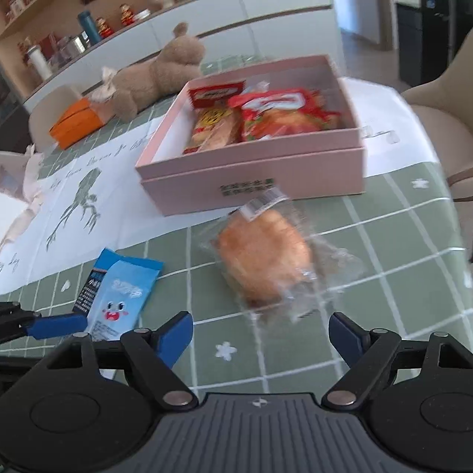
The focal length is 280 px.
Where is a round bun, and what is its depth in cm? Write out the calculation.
Position in the image: (265, 252)
Endpoints: (230, 273), (295, 228)
Size in the image = sqrt((295 - 230)**2 + (273 - 228)**2) = 79 px
Physical size ~ 5.3 cm
Distance = focal length * physical size / size in the image = 280 * 5.3 / 79 = 18.8 cm
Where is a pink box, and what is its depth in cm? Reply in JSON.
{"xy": [310, 165], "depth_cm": 20.8}
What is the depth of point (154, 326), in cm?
20.8
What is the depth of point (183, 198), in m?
0.25
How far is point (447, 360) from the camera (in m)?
0.07
